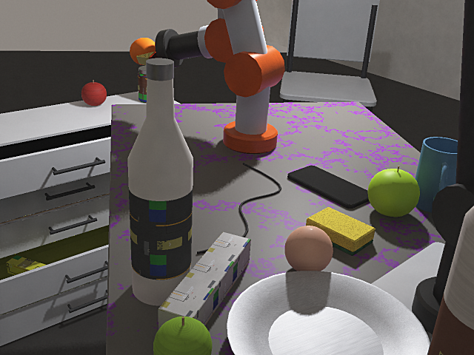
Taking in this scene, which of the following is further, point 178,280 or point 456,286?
point 178,280

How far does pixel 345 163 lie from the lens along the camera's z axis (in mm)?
1119

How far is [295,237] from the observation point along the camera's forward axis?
746 mm

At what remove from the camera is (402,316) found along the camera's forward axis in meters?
0.67

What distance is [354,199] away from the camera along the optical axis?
0.96m

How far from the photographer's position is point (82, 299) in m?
1.75

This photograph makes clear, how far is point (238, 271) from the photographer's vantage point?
29.46 inches

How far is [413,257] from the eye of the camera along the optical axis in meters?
0.82

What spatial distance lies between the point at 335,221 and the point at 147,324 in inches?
13.43

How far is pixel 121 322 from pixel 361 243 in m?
0.37

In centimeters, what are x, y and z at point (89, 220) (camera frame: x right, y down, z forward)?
(-46.3, 13.3, 172.7)

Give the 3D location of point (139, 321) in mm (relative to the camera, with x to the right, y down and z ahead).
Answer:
(-118, 174, 665)

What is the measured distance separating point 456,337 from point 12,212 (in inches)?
55.07

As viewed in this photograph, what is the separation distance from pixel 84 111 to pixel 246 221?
3.457 feet

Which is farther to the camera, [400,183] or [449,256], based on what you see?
[400,183]

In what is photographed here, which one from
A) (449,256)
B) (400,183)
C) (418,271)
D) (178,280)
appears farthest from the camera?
(400,183)

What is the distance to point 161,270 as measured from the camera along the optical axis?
0.67 metres
